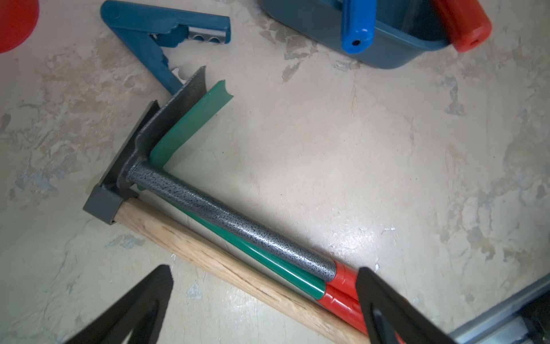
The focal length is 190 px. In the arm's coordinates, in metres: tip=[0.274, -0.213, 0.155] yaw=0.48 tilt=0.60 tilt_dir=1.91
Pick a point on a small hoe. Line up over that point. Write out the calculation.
Small hoe: at (231, 220)
Going straight down, the gripper lands at: (257, 234)
Gap right in the image ≈ -0.025 m
Gap up in the image ≈ 0.013 m
Image right, in the arm's axes = (cos(yaw), sin(yaw)) = (cos(0.48), sin(0.48)) = (0.887, 0.462)
Image up, in the arm's axes = (-sin(yaw), cos(yaw)) = (-0.462, 0.887)
Move = gap right × image right + gap up × image up = -0.025 × (0.887, 0.462) + 0.013 × (-0.462, 0.887) = (-0.028, 0.000) m
New position = tip + move = (0.274, -0.213) + (-0.028, 0.000) = (0.246, -0.213) m
Distance to move = √((-0.028)² + 0.000²) = 0.028 m
Lined up to begin with (within 0.02 m)? 0.028 ≥ 0.02, so no
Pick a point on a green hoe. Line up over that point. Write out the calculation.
Green hoe: at (190, 119)
Going straight down, the gripper lands at: (257, 234)
Gap right in the image ≈ -0.067 m
Gap up in the image ≈ 0.106 m
Image right, in the arm's axes = (cos(yaw), sin(yaw)) = (cos(0.48), sin(0.48)) = (0.887, 0.462)
Image up, in the arm's axes = (-sin(yaw), cos(yaw)) = (-0.462, 0.887)
Move = gap right × image right + gap up × image up = -0.067 × (0.887, 0.462) + 0.106 × (-0.462, 0.887) = (-0.108, 0.063) m
New position = tip + move = (0.274, -0.213) + (-0.108, 0.063) = (0.166, -0.150) m
Distance to move = √((-0.108)² + 0.063²) = 0.125 m
Lined up to begin with (within 0.02 m)? 0.125 ≥ 0.02, so no
